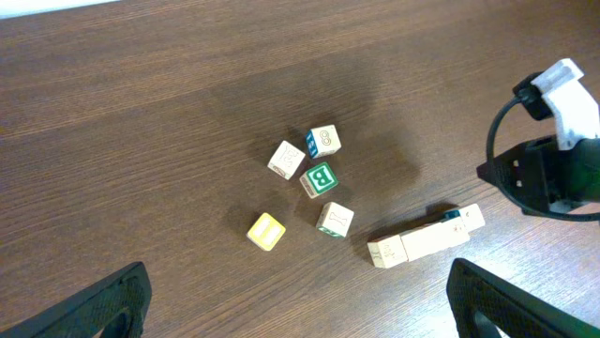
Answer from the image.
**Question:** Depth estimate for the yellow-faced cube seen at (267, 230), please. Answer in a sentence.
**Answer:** From where the picture was taken, the yellow-faced cube seen at (267, 230) is about 32.2 centimeters away.

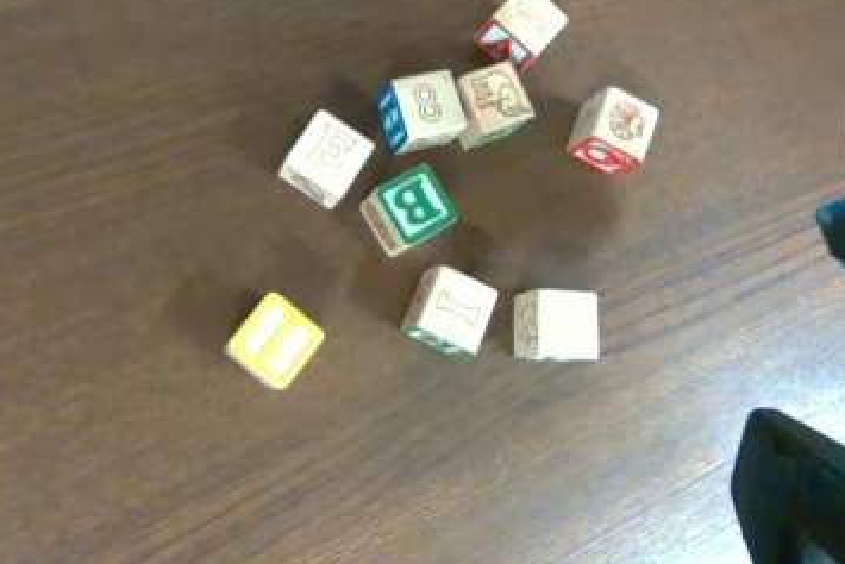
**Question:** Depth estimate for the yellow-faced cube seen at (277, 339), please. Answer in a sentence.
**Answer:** From where the picture was taken, the yellow-faced cube seen at (277, 339) is about 32.2 centimeters away.

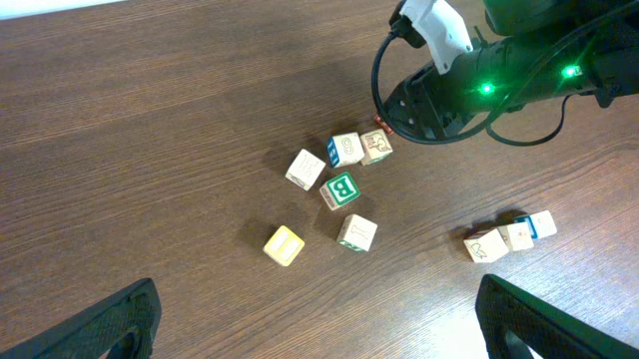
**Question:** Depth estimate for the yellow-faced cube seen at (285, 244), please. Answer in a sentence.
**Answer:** From where the picture was taken, the yellow-faced cube seen at (285, 244) is about 32.2 centimeters away.

